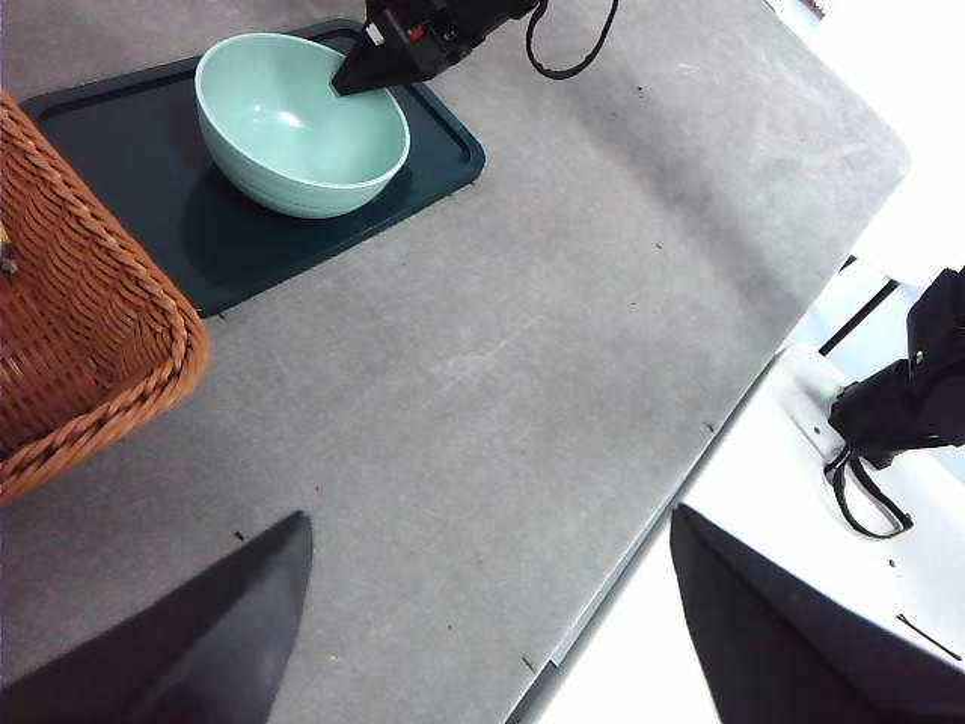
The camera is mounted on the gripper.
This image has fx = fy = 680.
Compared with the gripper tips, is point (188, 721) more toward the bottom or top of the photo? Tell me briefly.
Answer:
Point (188, 721) is nearer the bottom of the photo than the gripper tips.
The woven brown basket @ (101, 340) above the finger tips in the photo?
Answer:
Yes.
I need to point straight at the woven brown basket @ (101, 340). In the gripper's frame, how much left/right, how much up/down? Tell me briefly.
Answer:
The gripper should go 18.6 cm left and 3.3 cm down.
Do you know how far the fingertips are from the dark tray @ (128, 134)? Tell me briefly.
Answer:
I'd put it at 39.5 cm.
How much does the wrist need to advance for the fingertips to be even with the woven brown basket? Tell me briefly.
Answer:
20.3 cm or so.
